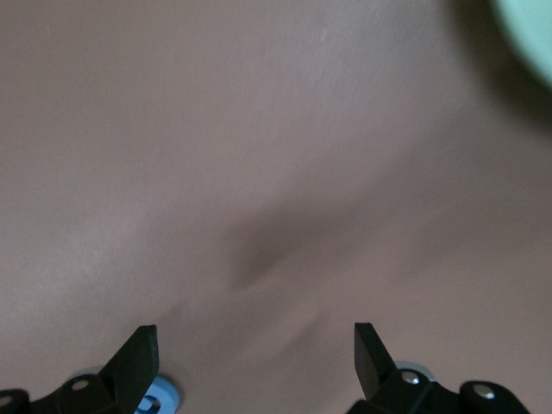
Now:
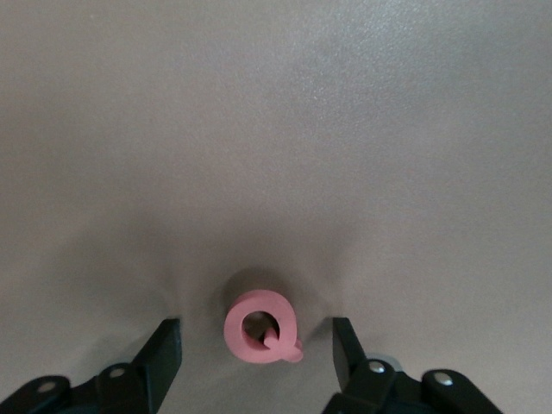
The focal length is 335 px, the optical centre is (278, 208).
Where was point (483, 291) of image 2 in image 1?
[241, 399]
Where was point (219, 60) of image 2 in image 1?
[24, 260]
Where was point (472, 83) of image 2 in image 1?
[202, 260]
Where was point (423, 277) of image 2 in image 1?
[195, 392]
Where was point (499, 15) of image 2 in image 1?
[212, 215]
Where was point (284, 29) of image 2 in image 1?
[65, 236]
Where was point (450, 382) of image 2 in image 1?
on the gripper
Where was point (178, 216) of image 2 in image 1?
[13, 366]
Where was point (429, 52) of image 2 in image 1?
[168, 242]
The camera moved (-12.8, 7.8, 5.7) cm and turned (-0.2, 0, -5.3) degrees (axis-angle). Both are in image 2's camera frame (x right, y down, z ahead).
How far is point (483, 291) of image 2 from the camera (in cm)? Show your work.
Match in image 1: (241, 399)
Lens distortion: small
Without the rotation = (241, 399) rotated by (0.2, 0, 5.3) degrees = (224, 393)
Disparity in x = 224 - 483 = -259 px
Pixels from centre = 224 - 278 = -54 px
Depth = (focal length * move right - pixels from centre * move ahead) / disparity = (335 * (-12.8) - (-54) * 5.7) / (-259) = (-4288 - (-307.8)) / (-259) = -3980.2 / (-259) = 15.4 cm
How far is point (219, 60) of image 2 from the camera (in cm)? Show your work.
Match in image 1: (24, 260)
Lens distortion: small
Without the rotation = (24, 260) rotated by (0.2, 0, 5.3) degrees = (20, 235)
Disparity in x = 20 - 219 = -199 px
Pixels from centre = 20 - 278 = -258 px
Depth = (focal length * move right - pixels from centre * move ahead) / disparity = (335 * (-12.8) - (-258) * 5.7) / (-199) = (-4288 - (-1470.6)) / (-199) = -2817.4 / (-199) = 14.2 cm
